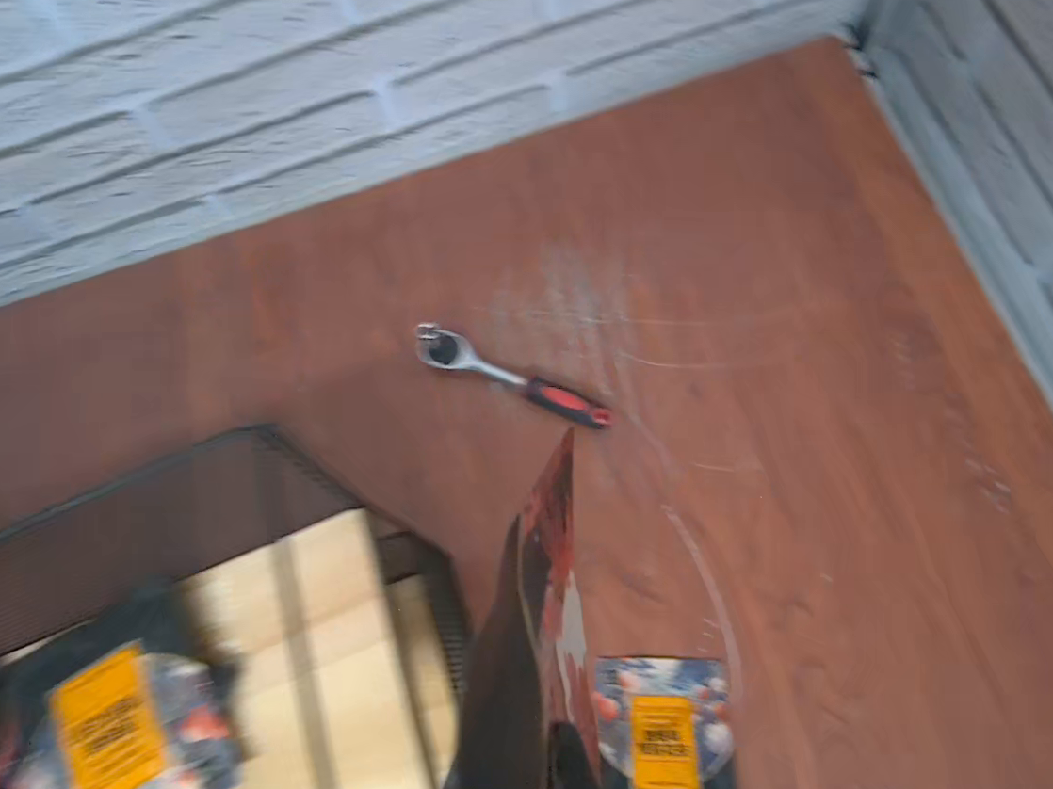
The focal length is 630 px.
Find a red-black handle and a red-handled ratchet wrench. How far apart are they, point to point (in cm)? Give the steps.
Red-black handle: at (556, 397), depth ≈ 44.6 cm
Red-handled ratchet wrench: at (443, 350), depth ≈ 47.3 cm
Gap in the image plane ≈ 8.9 cm
Depth gap = 47.3 − 44.6 = 2.7 cm
Straight-line distance = √(gap in the image plane² + depth gap²) = √(8.9² + 2.7²) = 9.3 cm
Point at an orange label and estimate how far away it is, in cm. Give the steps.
Position in the image: (104, 711)
Opposite edges: (63, 743), (156, 717)
Size in pixels = √((156 − 63)² + (743 − 717)²) = 97 px
Real size ≈ 3.8 cm
Distance = focal length × real size ÷ size in pixels = 630 × 3.8 ÷ 97 = 24.7 cm
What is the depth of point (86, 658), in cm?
25.8
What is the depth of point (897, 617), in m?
0.386
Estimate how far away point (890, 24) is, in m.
0.526
